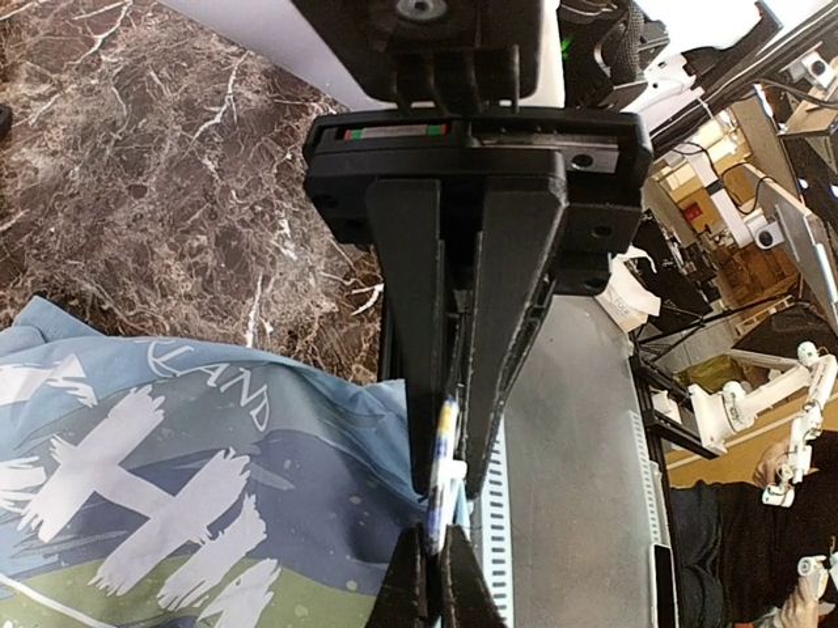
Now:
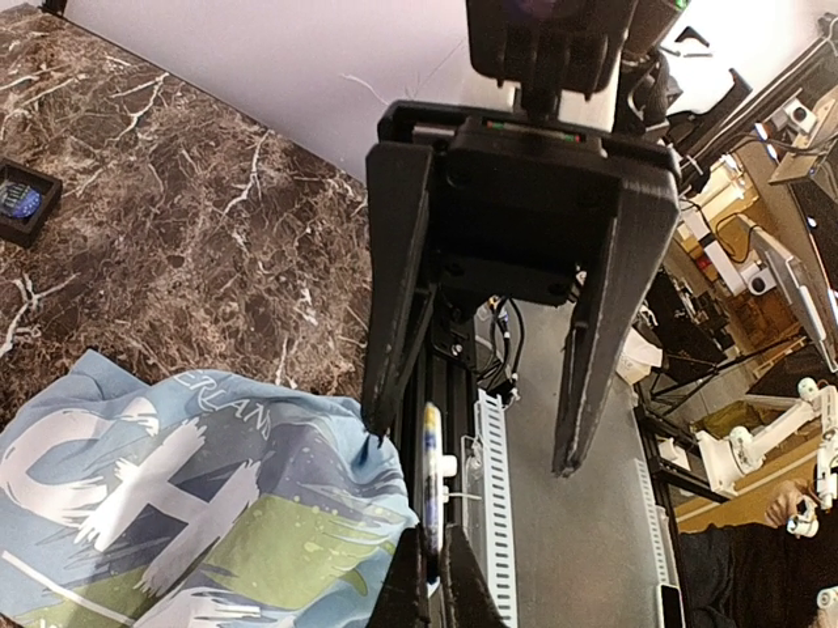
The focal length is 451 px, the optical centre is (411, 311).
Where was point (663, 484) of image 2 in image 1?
[656, 438]
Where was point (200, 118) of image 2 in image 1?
[172, 38]
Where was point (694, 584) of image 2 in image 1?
[682, 541]
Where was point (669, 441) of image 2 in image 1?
[663, 393]
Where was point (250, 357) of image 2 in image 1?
[220, 298]
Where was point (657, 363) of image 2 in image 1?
[655, 311]
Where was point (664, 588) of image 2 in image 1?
[657, 548]
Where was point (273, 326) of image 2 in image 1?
[246, 261]
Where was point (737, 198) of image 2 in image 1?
[729, 152]
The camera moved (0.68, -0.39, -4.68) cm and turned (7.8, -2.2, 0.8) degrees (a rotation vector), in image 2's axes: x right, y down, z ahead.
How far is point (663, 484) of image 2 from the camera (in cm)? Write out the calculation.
Same point in image 1: (656, 438)
Lens distortion: too large to triangulate
Depth by eye ≈ 69.4 cm
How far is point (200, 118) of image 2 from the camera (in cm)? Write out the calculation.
Same point in image 1: (172, 38)
Lens distortion: too large to triangulate
Depth by eye ≈ 48.7 cm
